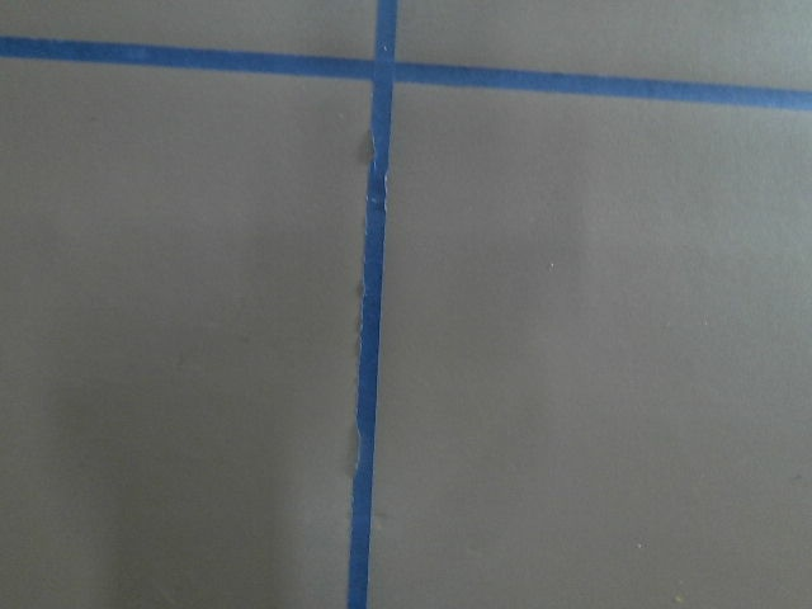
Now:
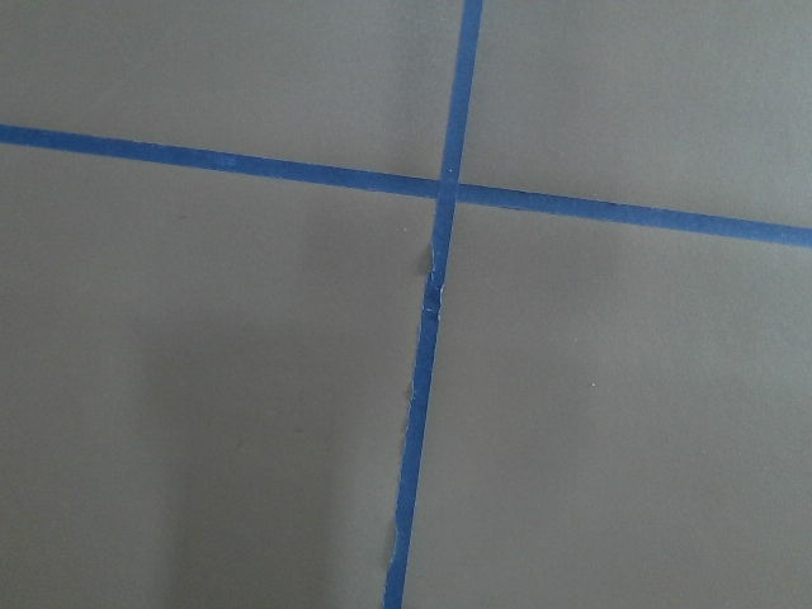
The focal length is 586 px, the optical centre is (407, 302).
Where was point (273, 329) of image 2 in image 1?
[207, 234]
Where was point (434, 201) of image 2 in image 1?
[370, 83]
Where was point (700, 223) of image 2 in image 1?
[650, 89]
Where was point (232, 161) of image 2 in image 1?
[144, 53]
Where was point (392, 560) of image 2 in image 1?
[358, 466]
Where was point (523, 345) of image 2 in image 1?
[476, 231]
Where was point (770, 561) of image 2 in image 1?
[742, 431]
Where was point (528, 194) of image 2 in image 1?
[469, 69]
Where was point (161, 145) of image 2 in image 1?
[63, 40]
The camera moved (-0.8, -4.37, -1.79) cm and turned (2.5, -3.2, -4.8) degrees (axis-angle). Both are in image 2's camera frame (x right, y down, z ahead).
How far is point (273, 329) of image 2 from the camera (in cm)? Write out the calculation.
Match in image 1: (207, 234)
Lens distortion: small
Without the rotation = (207, 234) rotated by (-2.5, 3.2, 4.8) degrees = (249, 246)
Parallax in y = 246 - 329 = -83 px
Pixels from centre = 246 - 302 = -56 px
Depth = (focal length * move down - pixels from centre * move ahead) / parallax = (586 * (-4.37) - (-56) * (-1.79)) / (-83) = (-2560.82 - 100.24) / (-83) = -2661.06 / (-83) = 32.1 cm
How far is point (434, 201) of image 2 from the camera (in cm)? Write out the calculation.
Match in image 1: (370, 83)
Lens distortion: small
Without the rotation = (370, 83) rotated by (-2.5, 3.2, 4.8) degrees = (420, 111)
Parallax in y = 111 - 201 = -90 px
Pixels from centre = 111 - 302 = -191 px
Depth = (focal length * move down - pixels from centre * move ahead) / parallax = (586 * (-4.37) - (-191) * (-1.79)) / (-90) = (-2560.82 - 341.89) / (-90) = -2902.71 / (-90) = 32.3 cm
